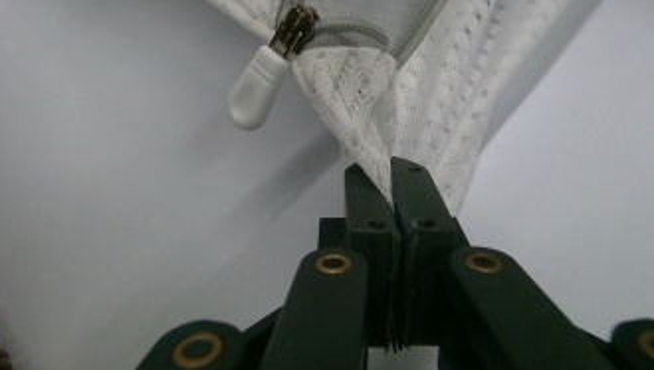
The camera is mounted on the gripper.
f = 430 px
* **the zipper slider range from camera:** 98mm.
